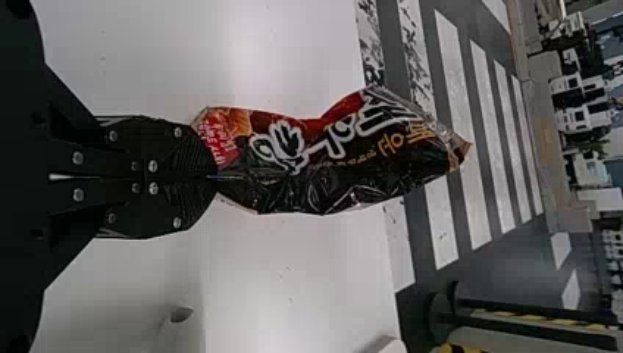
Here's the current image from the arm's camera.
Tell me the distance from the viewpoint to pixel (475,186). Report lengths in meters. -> I'd estimate 3.04m.
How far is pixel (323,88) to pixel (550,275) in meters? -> About 5.91m apart.
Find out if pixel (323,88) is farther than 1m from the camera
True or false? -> false
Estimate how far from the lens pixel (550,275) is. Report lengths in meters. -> The depth is 4.86m.
